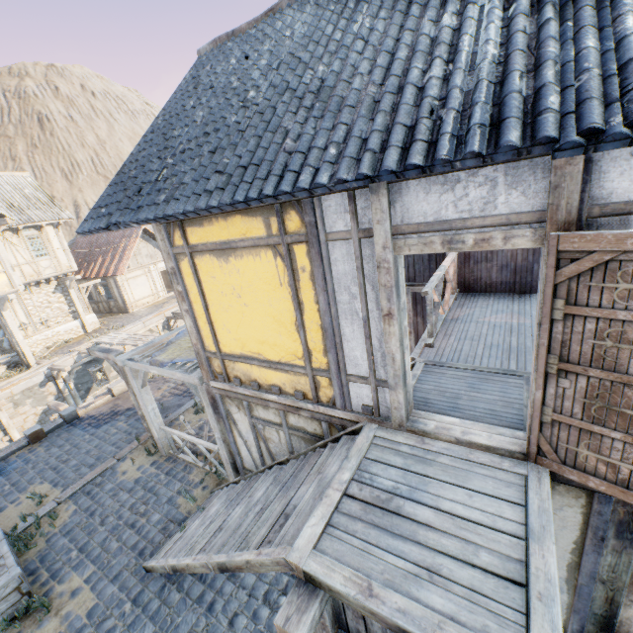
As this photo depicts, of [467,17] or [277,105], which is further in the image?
[277,105]

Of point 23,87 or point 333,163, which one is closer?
point 333,163

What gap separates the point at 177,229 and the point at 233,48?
376 cm

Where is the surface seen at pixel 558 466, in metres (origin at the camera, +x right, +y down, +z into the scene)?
(2.22, 1.38, 2.91)

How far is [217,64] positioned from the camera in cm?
565

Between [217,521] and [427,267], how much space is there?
293 inches

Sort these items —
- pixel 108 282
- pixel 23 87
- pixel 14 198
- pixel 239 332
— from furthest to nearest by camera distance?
pixel 23 87 → pixel 108 282 → pixel 14 198 → pixel 239 332

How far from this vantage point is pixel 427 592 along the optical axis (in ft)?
7.47

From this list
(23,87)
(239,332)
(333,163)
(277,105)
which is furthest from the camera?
(23,87)

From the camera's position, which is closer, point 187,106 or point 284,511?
point 284,511

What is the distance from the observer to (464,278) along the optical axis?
25.9 feet

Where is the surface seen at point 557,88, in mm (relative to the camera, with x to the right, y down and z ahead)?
(1462, -1384, 1922)

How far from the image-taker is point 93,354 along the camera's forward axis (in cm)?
851

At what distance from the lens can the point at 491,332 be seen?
5.86 metres

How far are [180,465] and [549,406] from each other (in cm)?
829

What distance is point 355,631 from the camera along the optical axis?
2646 millimetres

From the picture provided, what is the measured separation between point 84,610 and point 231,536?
3.64m

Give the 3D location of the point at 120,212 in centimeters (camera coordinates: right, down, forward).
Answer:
(-272, -145, 439)

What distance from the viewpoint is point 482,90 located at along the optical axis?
2.15 metres

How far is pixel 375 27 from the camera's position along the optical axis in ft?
11.0

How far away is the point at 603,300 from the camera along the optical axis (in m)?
2.25

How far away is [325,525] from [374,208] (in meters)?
2.95

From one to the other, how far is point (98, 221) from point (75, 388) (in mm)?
16790
